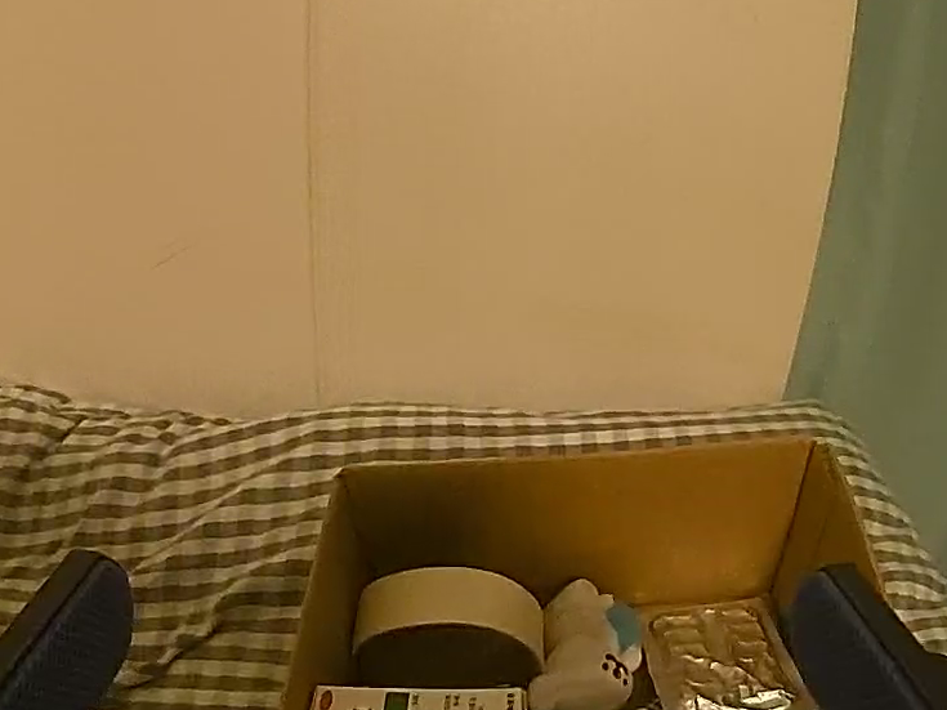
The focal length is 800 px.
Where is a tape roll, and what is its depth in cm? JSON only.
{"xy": [434, 626], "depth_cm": 29.5}
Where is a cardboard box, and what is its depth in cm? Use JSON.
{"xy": [713, 522], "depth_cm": 34.7}
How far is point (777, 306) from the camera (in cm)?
50.2
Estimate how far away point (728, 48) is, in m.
0.427
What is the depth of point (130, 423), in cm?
49.0
